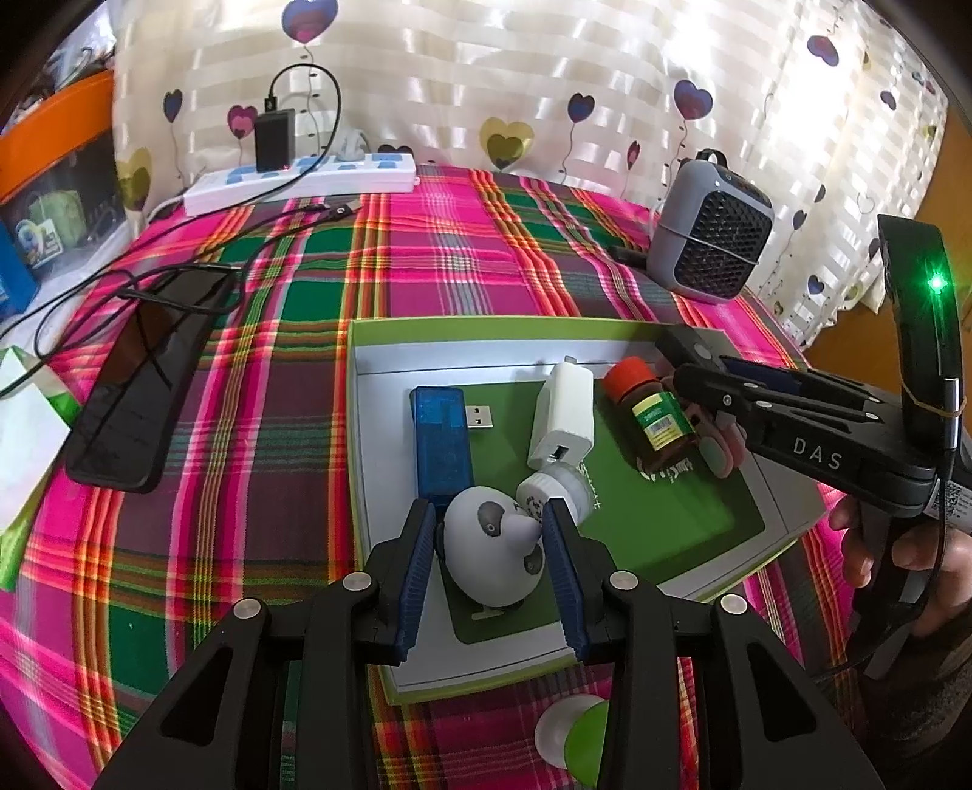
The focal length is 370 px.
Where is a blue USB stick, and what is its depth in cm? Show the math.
Location: (441, 438)
Edge pixels: (415, 449), (469, 444)
Apparent size = √((469 - 415)² + (449 - 444)²) = 54 px
Real size ≈ 2.2 cm
Depth = focal length · real size / apparent size = 370 · 2.2 / 54 = 15.1 cm
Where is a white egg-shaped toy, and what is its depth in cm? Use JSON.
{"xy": [492, 547], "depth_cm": 11.1}
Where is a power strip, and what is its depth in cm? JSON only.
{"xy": [310, 182], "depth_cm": 28.7}
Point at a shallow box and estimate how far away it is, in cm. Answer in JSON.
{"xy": [486, 329], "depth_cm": 17.5}
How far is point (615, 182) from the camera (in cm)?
45.3
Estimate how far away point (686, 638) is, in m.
0.061
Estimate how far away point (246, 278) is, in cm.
20.9
